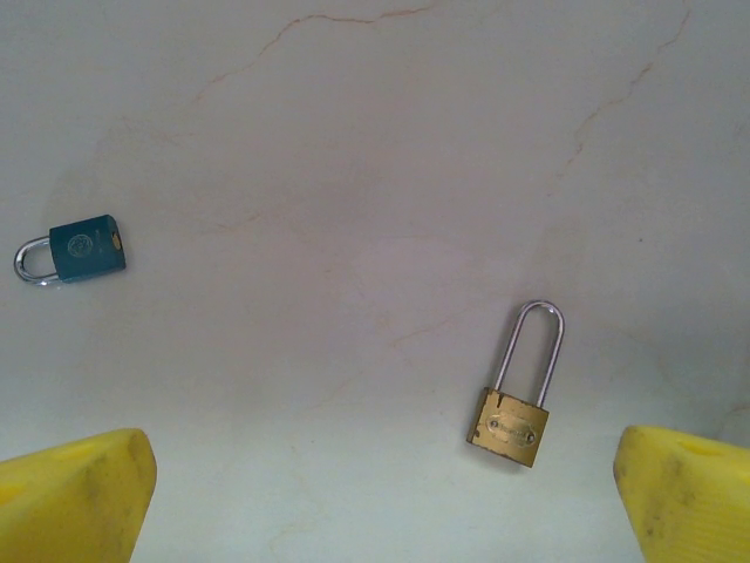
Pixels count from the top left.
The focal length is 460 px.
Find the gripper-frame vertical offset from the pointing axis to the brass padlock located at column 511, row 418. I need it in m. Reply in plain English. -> Go 0.069 meters down.
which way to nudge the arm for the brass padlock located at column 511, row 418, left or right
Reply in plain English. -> I'm going with right.
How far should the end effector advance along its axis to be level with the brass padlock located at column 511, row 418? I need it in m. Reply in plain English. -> Approximately 0.087 meters.
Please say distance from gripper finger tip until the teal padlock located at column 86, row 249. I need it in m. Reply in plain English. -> It measures 0.168 meters.
